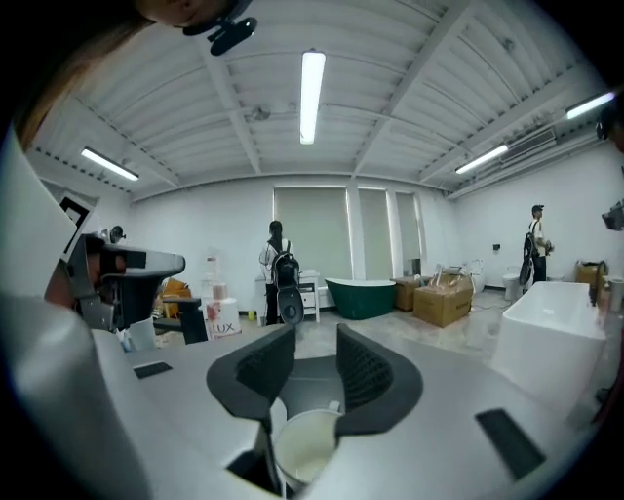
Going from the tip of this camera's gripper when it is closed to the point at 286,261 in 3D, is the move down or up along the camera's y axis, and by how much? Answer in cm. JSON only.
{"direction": "down", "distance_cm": 8.3}

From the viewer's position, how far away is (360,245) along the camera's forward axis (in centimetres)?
331.3

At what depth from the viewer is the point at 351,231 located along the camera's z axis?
333.2cm

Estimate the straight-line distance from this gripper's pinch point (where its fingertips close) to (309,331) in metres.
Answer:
2.449

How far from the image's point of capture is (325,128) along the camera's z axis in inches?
79.14

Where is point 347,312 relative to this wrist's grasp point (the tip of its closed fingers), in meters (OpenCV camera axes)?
(0.614, 1.063, 2.440)

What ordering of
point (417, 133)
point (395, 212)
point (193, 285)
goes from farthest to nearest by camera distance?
1. point (395, 212)
2. point (193, 285)
3. point (417, 133)

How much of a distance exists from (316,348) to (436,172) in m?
4.411

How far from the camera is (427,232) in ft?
11.516

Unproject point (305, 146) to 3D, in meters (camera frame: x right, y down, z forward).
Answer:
(-0.164, -1.964, 2.456)

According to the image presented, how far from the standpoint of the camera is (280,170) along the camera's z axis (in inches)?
113.32

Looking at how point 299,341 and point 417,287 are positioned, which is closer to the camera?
point 299,341

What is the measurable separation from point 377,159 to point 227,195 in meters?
3.465

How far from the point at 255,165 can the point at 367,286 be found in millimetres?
3075

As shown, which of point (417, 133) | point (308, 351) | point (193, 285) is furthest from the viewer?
point (193, 285)

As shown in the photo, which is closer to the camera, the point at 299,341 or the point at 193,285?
the point at 299,341

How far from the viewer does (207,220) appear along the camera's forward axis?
112.86 inches

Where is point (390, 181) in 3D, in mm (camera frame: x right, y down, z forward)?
(2042, -1869, 3492)

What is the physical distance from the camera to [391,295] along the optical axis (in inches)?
100.72

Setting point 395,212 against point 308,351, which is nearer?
point 308,351

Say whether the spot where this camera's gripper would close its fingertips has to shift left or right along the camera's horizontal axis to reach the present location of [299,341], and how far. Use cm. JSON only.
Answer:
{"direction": "left", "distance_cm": 20.0}

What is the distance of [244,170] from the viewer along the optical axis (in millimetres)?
2788

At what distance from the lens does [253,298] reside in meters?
2.906

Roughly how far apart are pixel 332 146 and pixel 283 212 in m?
1.715

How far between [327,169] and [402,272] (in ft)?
10.100

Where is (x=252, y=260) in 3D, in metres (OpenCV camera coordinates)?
(-1.305, 0.198, 2.955)

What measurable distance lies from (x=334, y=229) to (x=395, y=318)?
2.212 metres
